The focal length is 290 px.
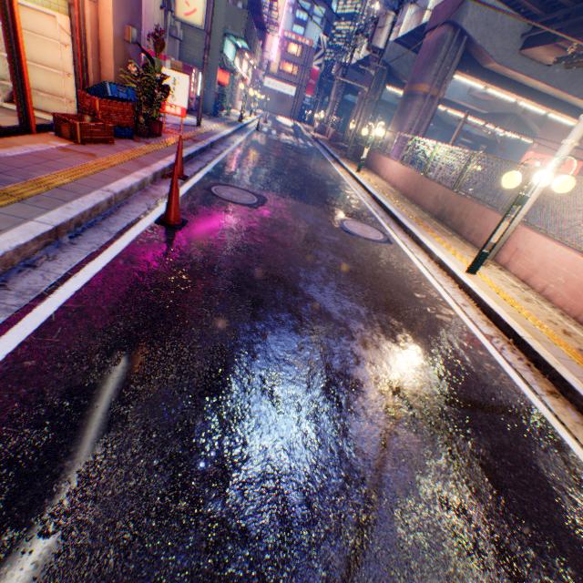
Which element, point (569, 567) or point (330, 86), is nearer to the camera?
point (569, 567)

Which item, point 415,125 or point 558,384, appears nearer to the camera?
point 558,384

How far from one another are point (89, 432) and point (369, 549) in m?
1.83

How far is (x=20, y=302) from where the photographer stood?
8.06 feet

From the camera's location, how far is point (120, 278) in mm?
3111

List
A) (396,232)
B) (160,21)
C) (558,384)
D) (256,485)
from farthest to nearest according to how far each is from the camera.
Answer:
(160,21) → (396,232) → (558,384) → (256,485)

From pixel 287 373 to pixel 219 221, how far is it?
340 cm

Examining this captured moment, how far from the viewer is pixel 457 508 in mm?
2074

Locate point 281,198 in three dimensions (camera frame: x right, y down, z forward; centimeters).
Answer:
(-25, -245, 766)

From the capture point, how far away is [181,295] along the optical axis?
3.16 metres

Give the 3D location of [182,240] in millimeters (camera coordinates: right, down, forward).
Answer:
(-1562, -726, 4184)

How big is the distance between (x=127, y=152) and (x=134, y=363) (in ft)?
19.1

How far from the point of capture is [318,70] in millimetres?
56406

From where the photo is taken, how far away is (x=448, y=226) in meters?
9.49

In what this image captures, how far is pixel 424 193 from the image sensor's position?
11.4 m

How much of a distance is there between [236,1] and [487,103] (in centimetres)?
2556

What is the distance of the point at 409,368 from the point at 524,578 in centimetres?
171

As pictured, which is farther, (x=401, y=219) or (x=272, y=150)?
(x=272, y=150)

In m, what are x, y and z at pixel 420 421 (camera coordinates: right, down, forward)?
(1.17, 1.18, 2.65)

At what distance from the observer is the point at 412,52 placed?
90.9ft

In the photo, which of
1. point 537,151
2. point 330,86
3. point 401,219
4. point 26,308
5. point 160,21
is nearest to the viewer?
point 26,308

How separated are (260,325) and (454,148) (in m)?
10.6

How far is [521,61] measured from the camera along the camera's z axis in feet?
53.6
